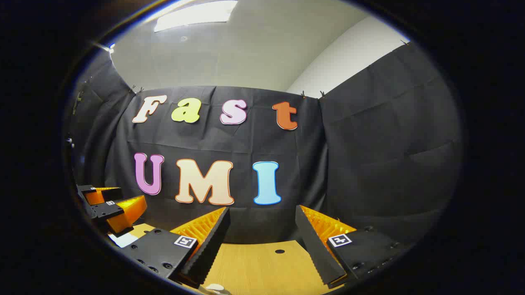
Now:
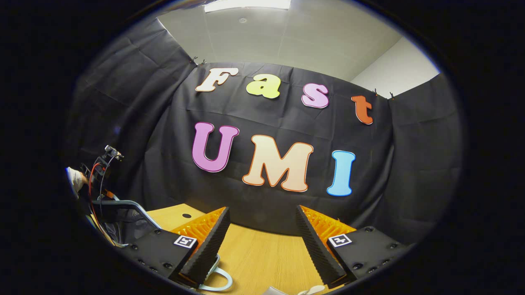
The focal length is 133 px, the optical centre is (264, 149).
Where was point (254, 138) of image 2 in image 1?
[178, 162]
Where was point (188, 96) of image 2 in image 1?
[127, 128]
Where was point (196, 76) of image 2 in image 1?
[134, 106]
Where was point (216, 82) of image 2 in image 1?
[148, 112]
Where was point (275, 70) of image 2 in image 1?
[198, 93]
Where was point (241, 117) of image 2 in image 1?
[167, 145]
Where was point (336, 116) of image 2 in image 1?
[254, 129]
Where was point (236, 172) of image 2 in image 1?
[171, 193]
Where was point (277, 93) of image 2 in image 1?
[197, 117]
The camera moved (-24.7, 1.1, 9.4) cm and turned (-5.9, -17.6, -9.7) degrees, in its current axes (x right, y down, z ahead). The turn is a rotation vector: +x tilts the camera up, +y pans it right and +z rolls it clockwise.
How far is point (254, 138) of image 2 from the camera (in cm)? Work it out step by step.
Match in image 1: (178, 162)
Lens distortion: too large to triangulate
Depth by eye ≈ 75.7 cm
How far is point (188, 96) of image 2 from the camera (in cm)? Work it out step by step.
Match in image 1: (127, 128)
Lens distortion: too large to triangulate
Depth by eye ≈ 83.9 cm
